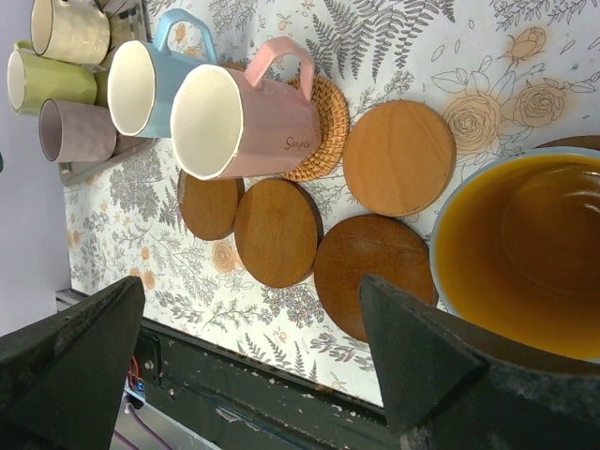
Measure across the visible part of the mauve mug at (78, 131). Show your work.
True size: about 8.1 cm
Edge pixels: (78, 103), (78, 160)
Size in pixels = 160 - 103 = 57 px
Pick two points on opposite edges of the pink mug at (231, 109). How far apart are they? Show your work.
True size: about 11.3 cm
Edge pixels: (171, 115), (311, 102)
Size in pixels = sqrt((311 - 171)^2 + (115 - 102)^2) = 141 px
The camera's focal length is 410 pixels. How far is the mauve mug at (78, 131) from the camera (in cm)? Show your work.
Distance = focal length * true size / size in pixels = 410 * 8.1 / 57 = 58.3 cm
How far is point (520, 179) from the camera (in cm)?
22.4
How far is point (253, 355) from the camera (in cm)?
45.9
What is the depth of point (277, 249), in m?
0.404
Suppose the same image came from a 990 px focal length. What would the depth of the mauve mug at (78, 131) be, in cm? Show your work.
Distance = focal length * true size / size in pixels = 990 * 8.1 / 57 = 140.7 cm
